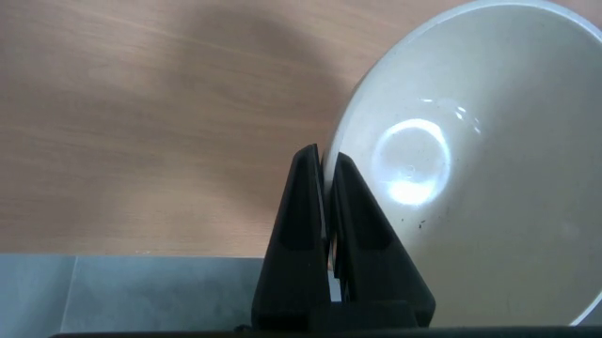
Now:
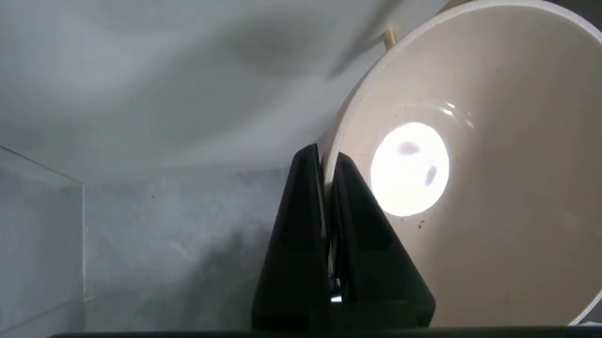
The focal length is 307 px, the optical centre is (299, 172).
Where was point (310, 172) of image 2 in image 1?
on the gripper
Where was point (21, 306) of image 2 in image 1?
out of view
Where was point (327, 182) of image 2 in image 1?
moved
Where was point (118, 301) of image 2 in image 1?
out of view
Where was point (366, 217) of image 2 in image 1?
on the gripper
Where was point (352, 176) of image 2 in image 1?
on the gripper
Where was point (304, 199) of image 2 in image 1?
on the gripper
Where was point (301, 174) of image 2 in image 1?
on the gripper
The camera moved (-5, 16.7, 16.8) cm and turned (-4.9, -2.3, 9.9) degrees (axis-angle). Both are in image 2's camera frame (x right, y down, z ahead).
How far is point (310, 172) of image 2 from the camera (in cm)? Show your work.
Same point in image 1: it moves with the camera, so can't triangulate
Depth by eye ≈ 10.3 cm
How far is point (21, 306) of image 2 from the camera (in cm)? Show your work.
Same point in image 1: out of view, so can't triangulate
Depth by eye ≈ 42.3 cm
